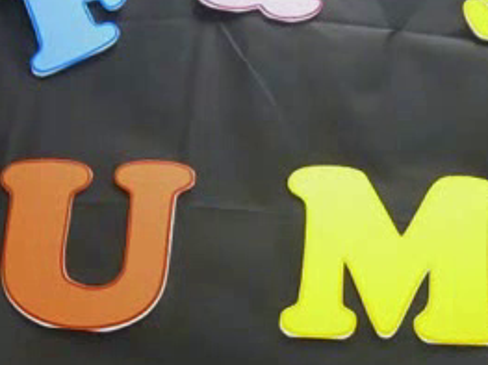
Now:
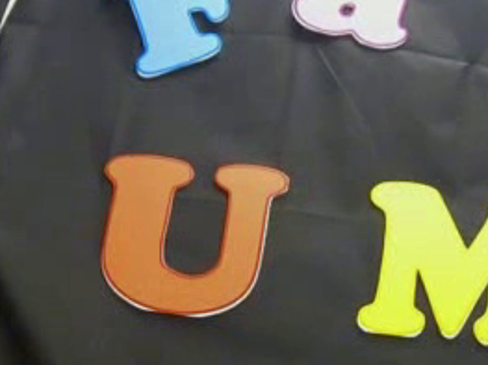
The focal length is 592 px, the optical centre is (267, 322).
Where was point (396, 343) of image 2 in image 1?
[325, 347]
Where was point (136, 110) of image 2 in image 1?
[31, 112]
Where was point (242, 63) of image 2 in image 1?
[141, 51]
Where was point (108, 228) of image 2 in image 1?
[6, 241]
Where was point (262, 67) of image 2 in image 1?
[163, 53]
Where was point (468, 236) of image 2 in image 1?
[401, 221]
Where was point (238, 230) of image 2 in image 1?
[143, 233]
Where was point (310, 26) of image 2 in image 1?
[214, 5]
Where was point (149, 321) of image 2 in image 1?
[54, 338]
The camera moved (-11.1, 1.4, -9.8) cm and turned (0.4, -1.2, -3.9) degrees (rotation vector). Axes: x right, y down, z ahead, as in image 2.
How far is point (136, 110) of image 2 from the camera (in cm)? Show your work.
Match in image 1: (31, 112)
Lens distortion: too large to triangulate
Depth by eye ~ 98.2 cm
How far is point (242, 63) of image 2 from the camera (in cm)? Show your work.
Match in image 1: (141, 51)
Lens distortion: too large to triangulate
Depth by eye ~ 98.7 cm
